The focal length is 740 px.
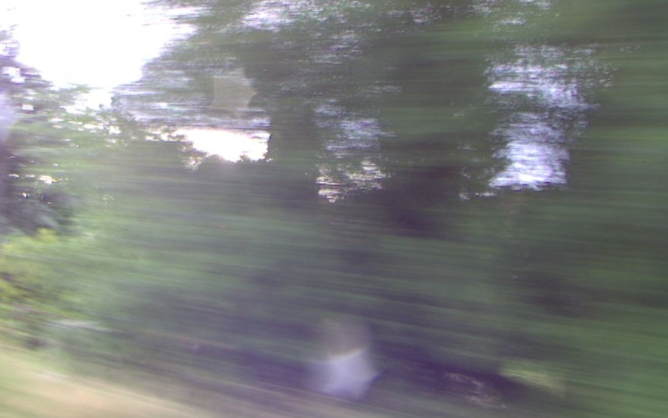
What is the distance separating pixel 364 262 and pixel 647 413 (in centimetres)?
206

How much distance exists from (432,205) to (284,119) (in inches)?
91.9

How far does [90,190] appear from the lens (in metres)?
5.32

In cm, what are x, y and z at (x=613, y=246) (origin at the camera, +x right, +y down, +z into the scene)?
(137, 20, 409)

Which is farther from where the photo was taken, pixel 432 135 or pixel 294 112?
pixel 294 112

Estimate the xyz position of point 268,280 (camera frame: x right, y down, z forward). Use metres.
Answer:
(-0.43, 0.44, 4.87)

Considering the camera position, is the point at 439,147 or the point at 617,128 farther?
the point at 439,147

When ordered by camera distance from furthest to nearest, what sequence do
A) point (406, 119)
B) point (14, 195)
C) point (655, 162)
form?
1. point (14, 195)
2. point (406, 119)
3. point (655, 162)

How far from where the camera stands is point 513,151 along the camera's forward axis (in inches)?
228

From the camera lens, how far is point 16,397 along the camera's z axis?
15.6 feet

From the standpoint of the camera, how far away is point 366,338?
4.81m

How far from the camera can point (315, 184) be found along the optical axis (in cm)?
578

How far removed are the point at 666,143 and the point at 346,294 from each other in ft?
7.32

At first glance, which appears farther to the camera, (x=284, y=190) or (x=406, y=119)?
(x=284, y=190)

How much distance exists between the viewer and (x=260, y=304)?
4.98 meters

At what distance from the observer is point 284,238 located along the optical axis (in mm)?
4794

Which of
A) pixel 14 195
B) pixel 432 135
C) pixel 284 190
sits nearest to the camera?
pixel 432 135

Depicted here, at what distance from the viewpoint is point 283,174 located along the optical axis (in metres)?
4.65

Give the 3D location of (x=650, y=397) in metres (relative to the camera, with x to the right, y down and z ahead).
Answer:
(1.47, 0.87, 3.80)

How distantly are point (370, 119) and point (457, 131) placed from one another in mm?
625

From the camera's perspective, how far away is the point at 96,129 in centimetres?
652

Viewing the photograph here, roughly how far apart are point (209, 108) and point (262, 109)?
22.8 inches

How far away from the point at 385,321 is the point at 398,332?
0.57 ft
